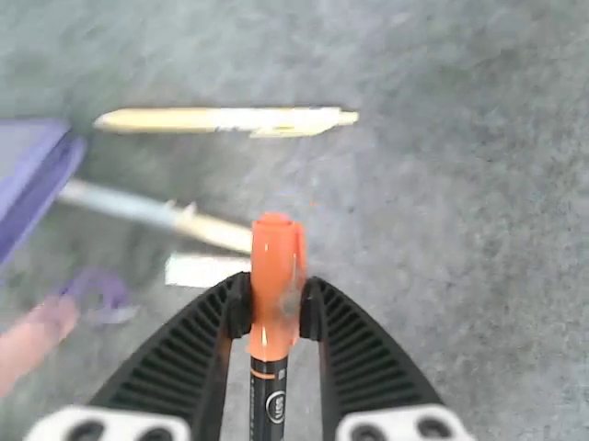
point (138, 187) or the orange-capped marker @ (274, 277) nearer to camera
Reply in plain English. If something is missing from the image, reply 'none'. the orange-capped marker @ (274, 277)
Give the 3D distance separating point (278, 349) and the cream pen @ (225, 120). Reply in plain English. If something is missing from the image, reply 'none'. It comes to 5.9 in.
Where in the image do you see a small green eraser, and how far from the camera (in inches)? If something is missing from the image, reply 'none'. none
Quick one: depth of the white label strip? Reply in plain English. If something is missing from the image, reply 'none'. Estimated at 10.0 in.
